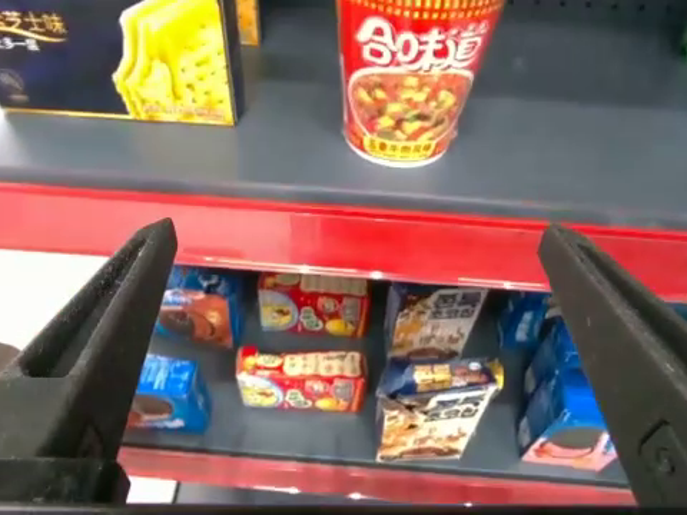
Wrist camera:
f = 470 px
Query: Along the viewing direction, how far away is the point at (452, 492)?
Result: Estimated at 22.0 inches.
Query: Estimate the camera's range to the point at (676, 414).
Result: Somewhere near 3.1 inches.
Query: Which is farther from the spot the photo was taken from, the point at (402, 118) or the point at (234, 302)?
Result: The point at (234, 302), I'd say.
